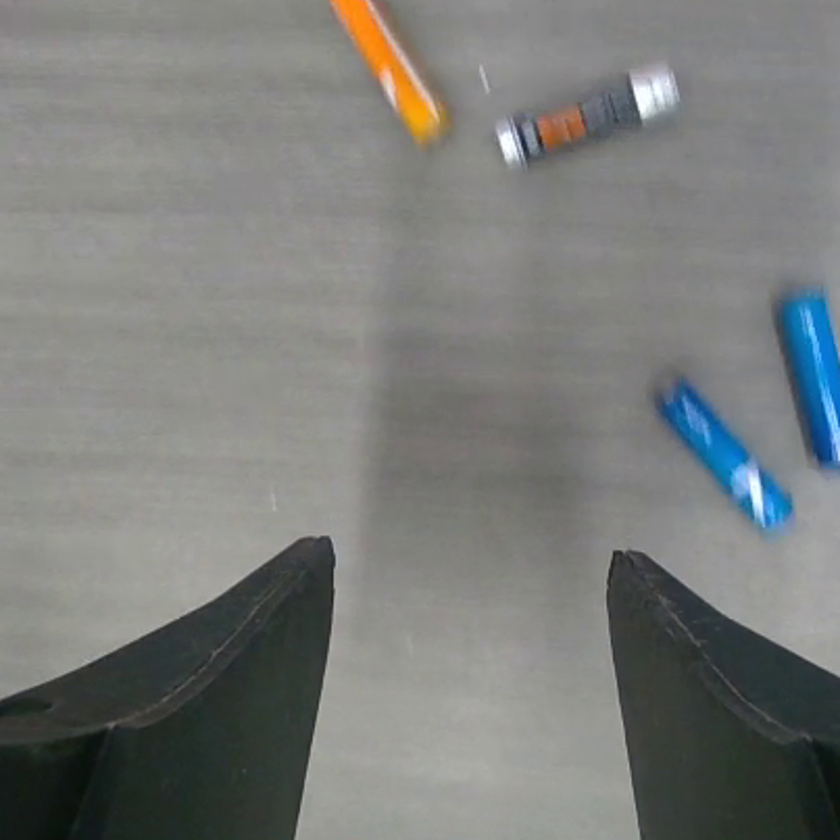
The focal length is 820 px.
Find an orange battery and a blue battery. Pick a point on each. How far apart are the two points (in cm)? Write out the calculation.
Orange battery: at (357, 9), depth ≈ 19.1 cm
Blue battery: at (690, 415), depth ≈ 19.6 cm
Difference in the image plane ≈ 12.5 cm
Depth difference = 19.6 - 19.1 = 0.5 cm
Straight-line distance = sqrt(difference in the image plane^2 + depth difference^2) = sqrt(12.5^2 + 0.5^2) = 12.5 cm
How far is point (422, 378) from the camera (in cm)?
20.9
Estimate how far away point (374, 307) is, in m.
0.21
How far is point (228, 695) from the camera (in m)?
0.09
